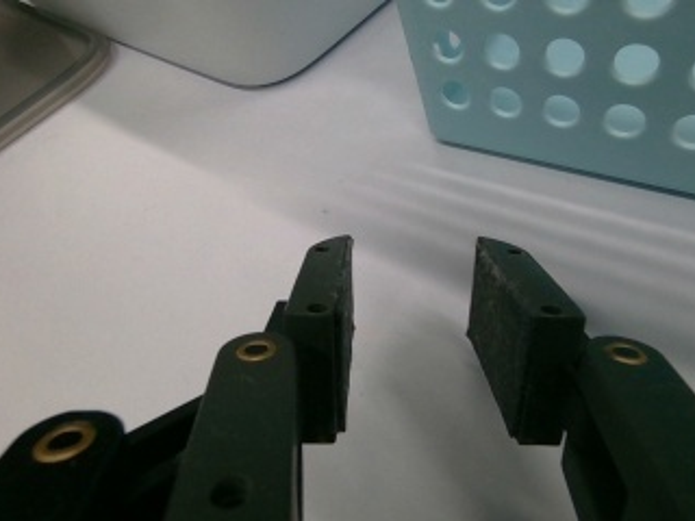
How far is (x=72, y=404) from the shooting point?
0.458 feet

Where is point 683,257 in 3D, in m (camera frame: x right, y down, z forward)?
(0.080, -0.001, 0.108)

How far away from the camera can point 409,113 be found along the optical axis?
0.168 meters

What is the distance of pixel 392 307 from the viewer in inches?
4.92

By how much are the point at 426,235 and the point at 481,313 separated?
0.047 metres

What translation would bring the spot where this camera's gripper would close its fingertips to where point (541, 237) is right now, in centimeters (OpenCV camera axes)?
(3.6, -1.3, 1.1)

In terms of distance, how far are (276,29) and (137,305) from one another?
4.54 inches

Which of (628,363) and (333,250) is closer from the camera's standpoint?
(628,363)

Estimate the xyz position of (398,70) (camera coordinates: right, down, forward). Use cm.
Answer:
(2.0, -7.5, 18.6)

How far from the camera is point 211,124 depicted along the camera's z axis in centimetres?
20.3

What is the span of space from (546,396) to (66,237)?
0.601ft

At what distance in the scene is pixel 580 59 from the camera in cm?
10.2

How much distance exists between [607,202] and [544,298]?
0.067 m

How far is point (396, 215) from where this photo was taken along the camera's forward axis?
14.2 centimetres

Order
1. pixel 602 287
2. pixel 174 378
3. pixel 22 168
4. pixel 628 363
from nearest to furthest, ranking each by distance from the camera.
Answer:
1. pixel 628 363
2. pixel 602 287
3. pixel 174 378
4. pixel 22 168

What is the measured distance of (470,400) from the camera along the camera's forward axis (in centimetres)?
10.5

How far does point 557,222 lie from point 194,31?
15.8 cm

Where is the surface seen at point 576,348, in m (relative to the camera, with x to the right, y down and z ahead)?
(0.035, 0.013, 0.069)

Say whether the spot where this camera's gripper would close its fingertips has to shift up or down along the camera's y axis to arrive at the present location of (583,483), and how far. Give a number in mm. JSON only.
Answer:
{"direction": "down", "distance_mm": 25}

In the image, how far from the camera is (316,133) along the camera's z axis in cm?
17.8

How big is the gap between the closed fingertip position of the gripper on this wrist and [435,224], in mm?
32

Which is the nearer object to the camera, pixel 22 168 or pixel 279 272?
pixel 279 272

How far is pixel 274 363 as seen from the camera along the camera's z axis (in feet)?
0.218

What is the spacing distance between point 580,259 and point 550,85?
0.044 m

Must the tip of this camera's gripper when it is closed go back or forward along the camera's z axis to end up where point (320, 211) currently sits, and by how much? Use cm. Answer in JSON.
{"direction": "forward", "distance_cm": 4.2}

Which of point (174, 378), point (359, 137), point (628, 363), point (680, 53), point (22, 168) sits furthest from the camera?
point (22, 168)

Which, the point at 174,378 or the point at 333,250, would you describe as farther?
the point at 174,378
